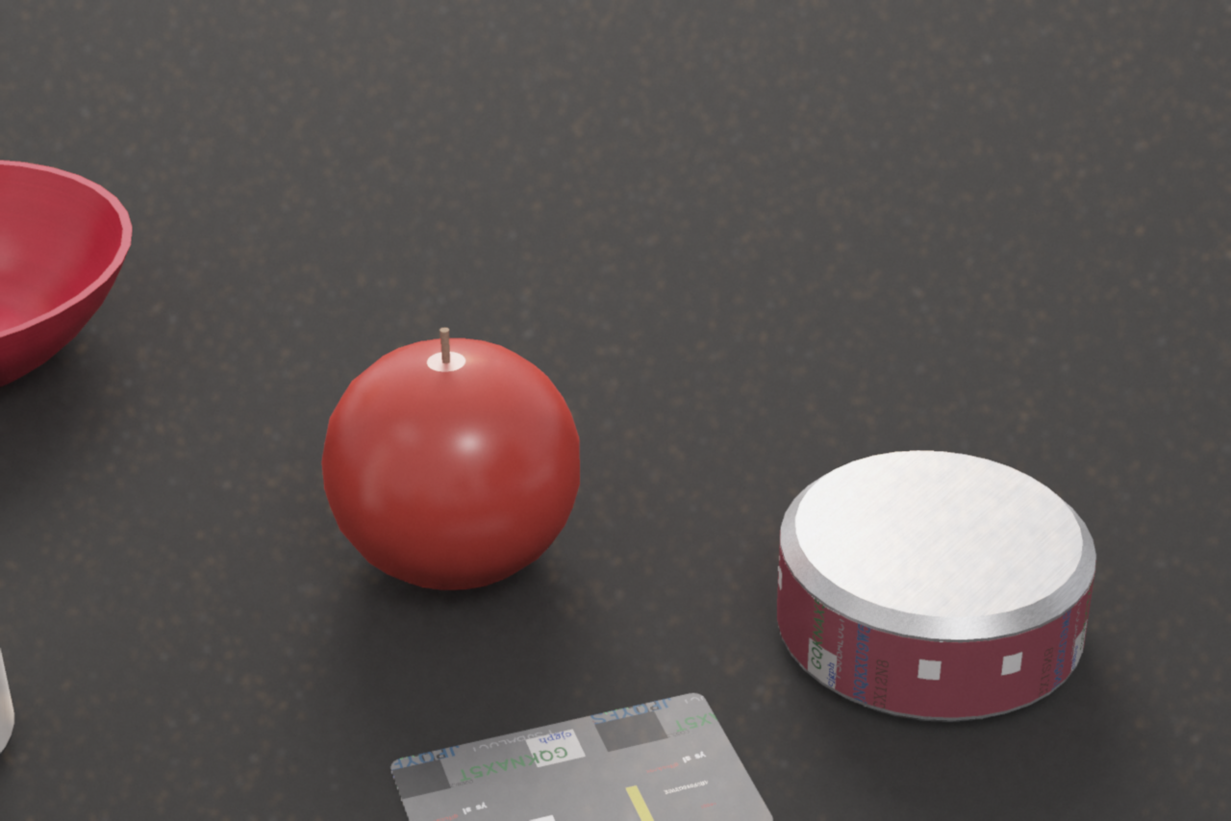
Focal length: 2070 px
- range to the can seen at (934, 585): 0.539 meters.
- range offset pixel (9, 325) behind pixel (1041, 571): 0.175 meters.
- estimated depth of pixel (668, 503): 0.633 meters.
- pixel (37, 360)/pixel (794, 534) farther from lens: Pixel (37, 360).
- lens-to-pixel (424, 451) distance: 0.555 meters.
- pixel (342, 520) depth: 0.575 meters.
